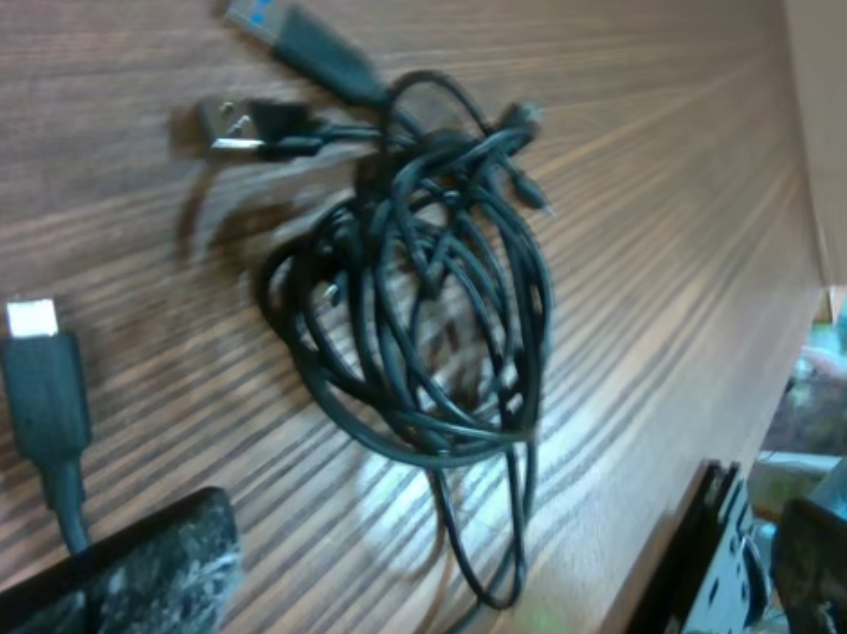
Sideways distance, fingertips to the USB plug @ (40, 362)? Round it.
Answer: Left by 9 cm.
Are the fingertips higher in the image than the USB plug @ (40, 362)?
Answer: No.
